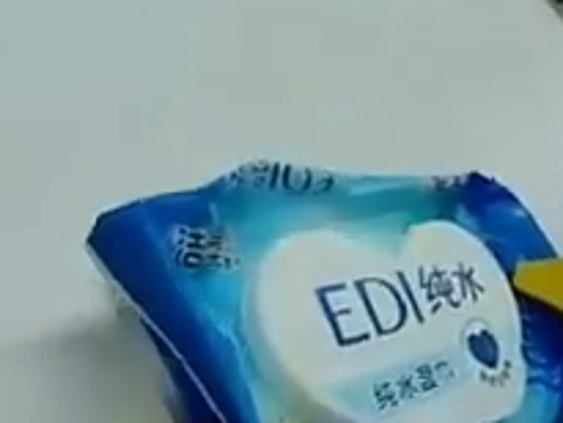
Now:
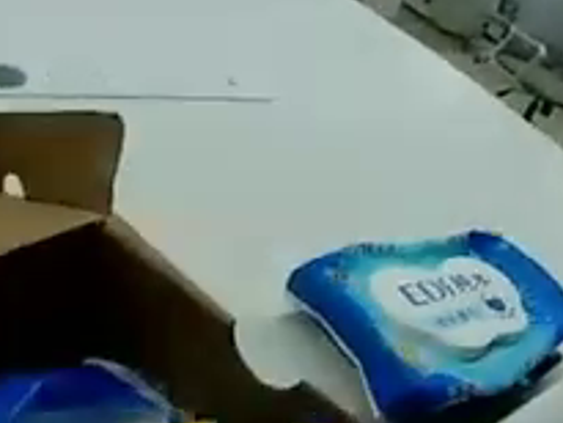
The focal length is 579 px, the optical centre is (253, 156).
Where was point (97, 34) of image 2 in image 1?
out of view
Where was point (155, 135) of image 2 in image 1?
out of view
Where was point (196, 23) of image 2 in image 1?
out of view
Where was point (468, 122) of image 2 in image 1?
out of view
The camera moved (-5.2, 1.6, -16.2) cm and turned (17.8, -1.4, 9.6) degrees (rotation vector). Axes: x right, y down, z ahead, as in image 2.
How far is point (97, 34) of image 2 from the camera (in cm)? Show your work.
Same point in image 1: out of view, so can't triangulate
Depth ~ 55.6 cm
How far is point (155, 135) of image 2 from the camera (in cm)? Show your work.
Same point in image 1: out of view, so can't triangulate
Depth ~ 43.0 cm
